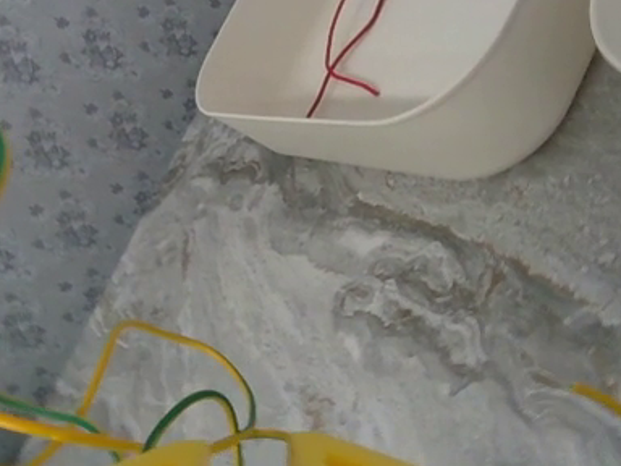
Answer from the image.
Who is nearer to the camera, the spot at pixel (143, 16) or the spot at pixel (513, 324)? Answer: the spot at pixel (513, 324)
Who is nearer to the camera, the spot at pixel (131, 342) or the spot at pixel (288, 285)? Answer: the spot at pixel (288, 285)
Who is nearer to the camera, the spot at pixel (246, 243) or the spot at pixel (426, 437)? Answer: the spot at pixel (426, 437)
